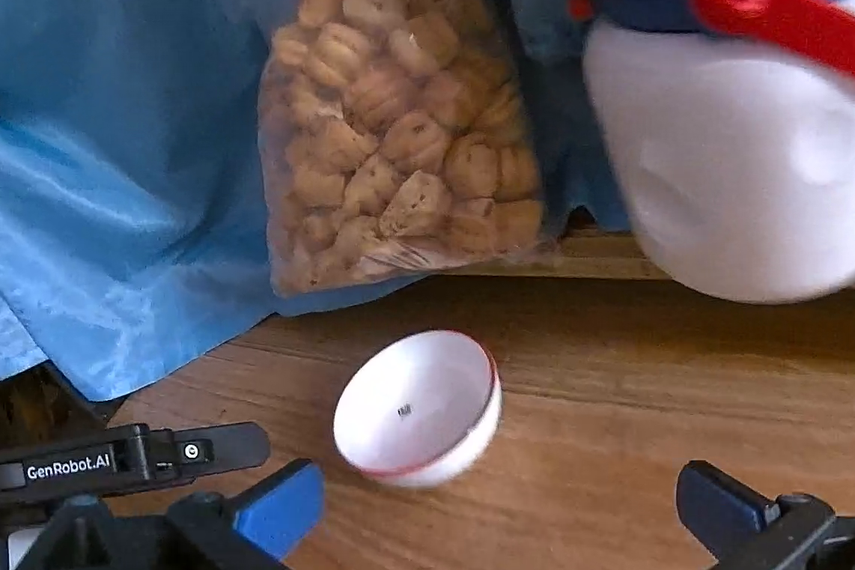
Prompt: Which image half, left or right, should the arm drop a lid in so it shares a side with the white jar?
Response: Right

Prompt: To slip past the white jar without contact, should the gripper travel along the left or right part of the frame?
Response: Left

